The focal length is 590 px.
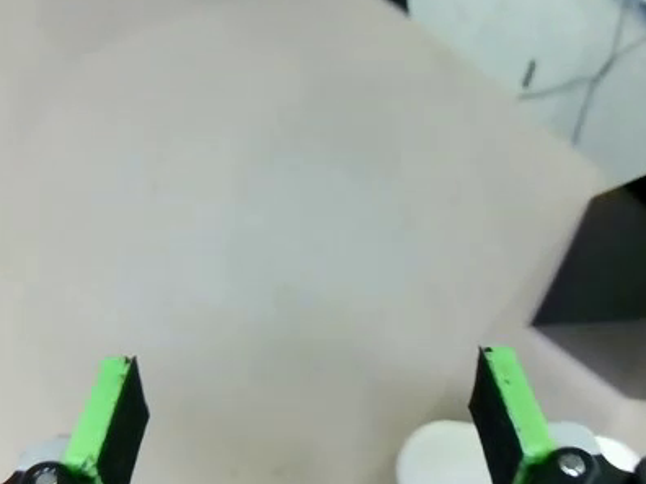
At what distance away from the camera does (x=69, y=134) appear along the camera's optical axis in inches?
14.27

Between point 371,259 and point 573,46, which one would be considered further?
point 573,46

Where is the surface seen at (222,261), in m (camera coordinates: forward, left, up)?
(0.370, 0.063, -0.013)

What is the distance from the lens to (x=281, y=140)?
387mm

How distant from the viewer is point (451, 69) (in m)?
0.42

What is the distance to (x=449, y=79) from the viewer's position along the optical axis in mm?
415

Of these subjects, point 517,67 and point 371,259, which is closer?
point 371,259

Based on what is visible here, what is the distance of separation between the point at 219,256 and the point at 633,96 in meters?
1.60

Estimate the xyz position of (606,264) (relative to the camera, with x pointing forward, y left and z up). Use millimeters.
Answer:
(350, -180, -16)

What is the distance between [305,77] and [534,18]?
1.39 meters

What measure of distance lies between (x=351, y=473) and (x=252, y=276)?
144mm

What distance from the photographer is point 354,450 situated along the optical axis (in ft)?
1.21

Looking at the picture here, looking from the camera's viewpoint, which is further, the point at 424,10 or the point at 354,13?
the point at 424,10

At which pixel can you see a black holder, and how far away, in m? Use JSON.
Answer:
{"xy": [625, 286], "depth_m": 0.316}

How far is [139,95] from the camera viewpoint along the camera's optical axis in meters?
0.37

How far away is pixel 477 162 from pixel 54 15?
0.32 metres

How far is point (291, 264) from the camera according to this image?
378mm

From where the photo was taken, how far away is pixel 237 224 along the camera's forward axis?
375mm
